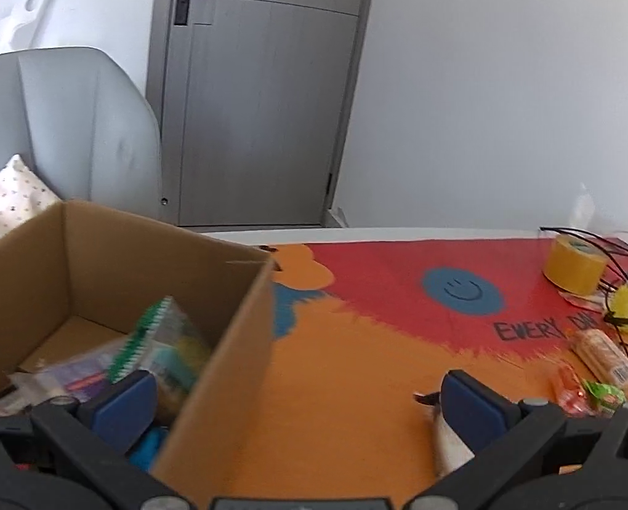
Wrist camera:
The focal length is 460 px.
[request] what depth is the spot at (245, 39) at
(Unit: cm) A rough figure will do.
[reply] 168 cm.
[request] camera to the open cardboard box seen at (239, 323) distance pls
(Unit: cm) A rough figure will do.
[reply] 21 cm.
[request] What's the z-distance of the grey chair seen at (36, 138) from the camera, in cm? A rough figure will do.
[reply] 71 cm.
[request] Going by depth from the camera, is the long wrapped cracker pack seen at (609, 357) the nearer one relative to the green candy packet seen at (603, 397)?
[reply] No.
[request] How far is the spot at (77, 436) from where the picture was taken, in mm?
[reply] 76 mm.
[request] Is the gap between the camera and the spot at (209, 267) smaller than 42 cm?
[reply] Yes.
